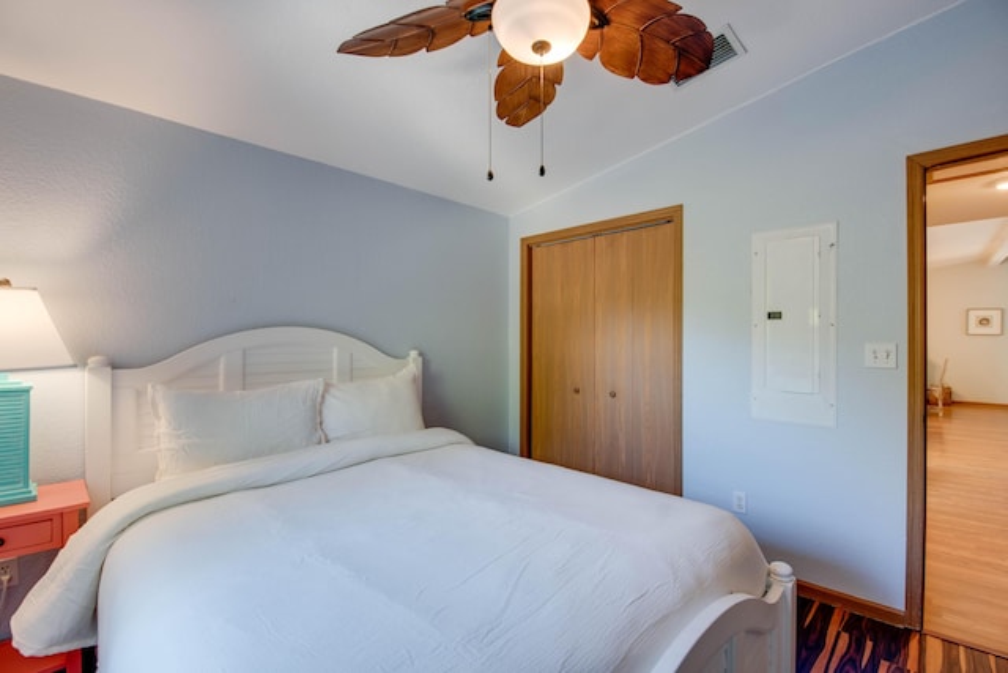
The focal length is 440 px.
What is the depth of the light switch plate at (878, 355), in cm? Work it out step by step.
Endpoints: (864, 355), (897, 355)
Physical span ≈ 14.5 cm
Apparent span = 897 − 864 = 33 px
Distance from the camera = focal length × physical span / apparent span = 440 × 14.5 / 33 = 193.3 cm
